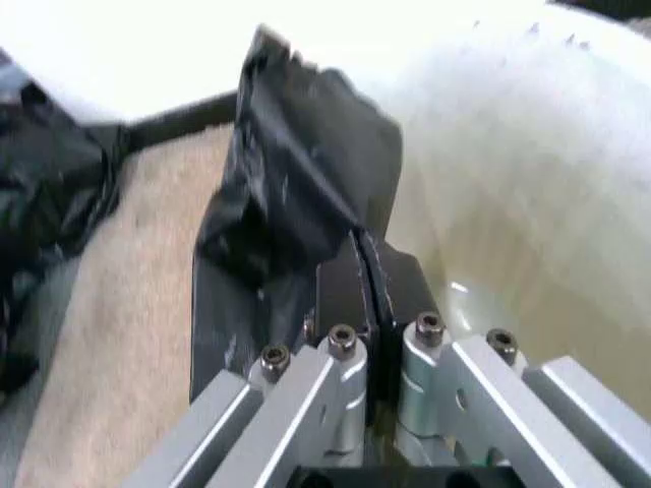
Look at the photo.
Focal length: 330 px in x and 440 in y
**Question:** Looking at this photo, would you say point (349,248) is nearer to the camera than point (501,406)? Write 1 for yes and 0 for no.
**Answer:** 0

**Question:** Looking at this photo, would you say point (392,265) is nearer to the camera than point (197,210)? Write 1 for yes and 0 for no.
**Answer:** 1

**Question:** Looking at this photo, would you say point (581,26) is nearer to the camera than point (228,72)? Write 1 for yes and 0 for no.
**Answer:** 1

